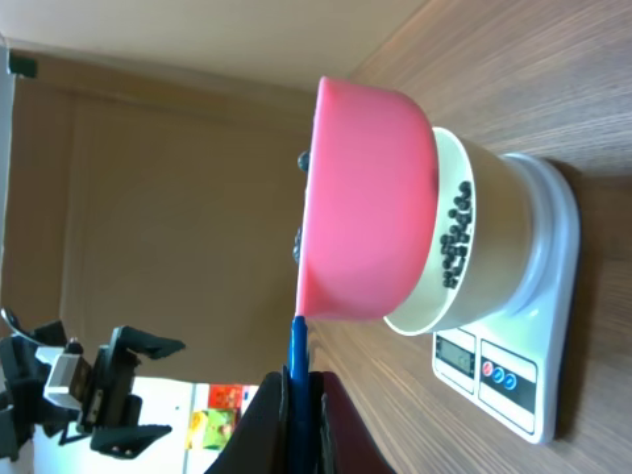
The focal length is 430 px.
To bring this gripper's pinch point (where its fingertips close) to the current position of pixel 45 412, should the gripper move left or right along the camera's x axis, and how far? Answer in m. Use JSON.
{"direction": "left", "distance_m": 0.318}

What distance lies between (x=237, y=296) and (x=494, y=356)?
2.659 feet

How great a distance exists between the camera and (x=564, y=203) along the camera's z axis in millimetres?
308

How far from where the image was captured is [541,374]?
30.8 cm

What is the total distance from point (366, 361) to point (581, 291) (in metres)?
0.401

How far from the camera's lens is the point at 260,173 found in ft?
3.516

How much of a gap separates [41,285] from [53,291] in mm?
31

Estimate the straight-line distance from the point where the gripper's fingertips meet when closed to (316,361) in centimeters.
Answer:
86.0

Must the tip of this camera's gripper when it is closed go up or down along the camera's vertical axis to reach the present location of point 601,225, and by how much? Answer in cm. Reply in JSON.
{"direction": "up", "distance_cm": 4.2}

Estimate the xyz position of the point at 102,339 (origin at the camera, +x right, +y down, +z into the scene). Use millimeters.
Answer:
(-528, 252, 1034)

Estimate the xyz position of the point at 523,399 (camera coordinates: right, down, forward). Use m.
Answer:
(0.156, 0.123, 0.324)

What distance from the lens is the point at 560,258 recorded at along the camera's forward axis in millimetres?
304

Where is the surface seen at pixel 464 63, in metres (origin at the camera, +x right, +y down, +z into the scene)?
(0.171, -0.200, 0.495)

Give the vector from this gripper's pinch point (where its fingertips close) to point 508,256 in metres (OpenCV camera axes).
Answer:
(0.132, -0.022, 0.195)

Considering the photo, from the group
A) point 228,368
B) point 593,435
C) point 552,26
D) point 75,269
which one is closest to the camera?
point 593,435

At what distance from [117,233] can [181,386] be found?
185.2cm

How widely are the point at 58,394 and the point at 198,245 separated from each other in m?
0.653

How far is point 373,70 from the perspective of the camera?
2.603 ft

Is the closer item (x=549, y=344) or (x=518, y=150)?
(x=549, y=344)

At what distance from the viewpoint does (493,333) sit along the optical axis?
0.359m

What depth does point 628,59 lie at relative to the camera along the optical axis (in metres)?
0.294

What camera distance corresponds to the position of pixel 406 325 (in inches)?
13.94

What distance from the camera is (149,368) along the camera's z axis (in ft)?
3.486

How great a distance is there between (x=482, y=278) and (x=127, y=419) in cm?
42.2

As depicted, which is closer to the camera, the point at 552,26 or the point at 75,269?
the point at 552,26

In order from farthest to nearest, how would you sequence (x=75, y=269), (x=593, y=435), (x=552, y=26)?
(x=75, y=269), (x=552, y=26), (x=593, y=435)

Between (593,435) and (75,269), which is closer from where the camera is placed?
(593,435)
